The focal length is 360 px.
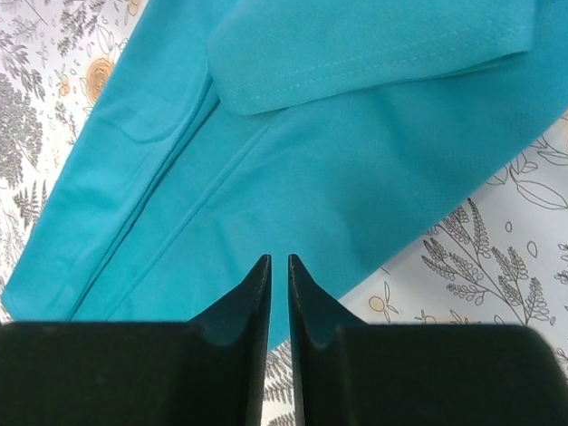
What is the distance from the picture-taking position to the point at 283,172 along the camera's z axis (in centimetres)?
20.4

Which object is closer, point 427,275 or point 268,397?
point 427,275

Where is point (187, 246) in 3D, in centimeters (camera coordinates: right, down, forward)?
(-6.8, 2.4, 25.0)

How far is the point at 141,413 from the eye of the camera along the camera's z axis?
30 mm

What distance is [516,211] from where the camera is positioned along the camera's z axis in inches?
6.12

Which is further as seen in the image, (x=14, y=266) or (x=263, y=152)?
(x=14, y=266)

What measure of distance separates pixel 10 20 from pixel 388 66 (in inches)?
14.69

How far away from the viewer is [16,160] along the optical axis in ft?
1.19

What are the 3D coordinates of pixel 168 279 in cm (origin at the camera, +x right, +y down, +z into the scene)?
(-8.6, 5.0, 26.4)

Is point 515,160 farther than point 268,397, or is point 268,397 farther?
point 268,397

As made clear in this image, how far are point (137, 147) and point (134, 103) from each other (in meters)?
0.03

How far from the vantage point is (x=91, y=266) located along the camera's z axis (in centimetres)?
30.2

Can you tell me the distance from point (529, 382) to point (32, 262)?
0.41 meters

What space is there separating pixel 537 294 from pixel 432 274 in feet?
0.14

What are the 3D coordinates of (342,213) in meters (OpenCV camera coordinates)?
(0.031, 0.000, 0.190)

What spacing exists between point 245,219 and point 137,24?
6.23 inches

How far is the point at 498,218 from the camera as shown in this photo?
15.9 centimetres

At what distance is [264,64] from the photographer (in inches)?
7.41

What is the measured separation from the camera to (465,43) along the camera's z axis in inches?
5.72

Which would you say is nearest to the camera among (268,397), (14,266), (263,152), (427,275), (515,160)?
(515,160)

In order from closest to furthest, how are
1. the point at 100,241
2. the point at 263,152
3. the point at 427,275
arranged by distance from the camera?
the point at 427,275
the point at 263,152
the point at 100,241

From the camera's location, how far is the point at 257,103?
196 mm

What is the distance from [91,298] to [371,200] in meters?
0.27
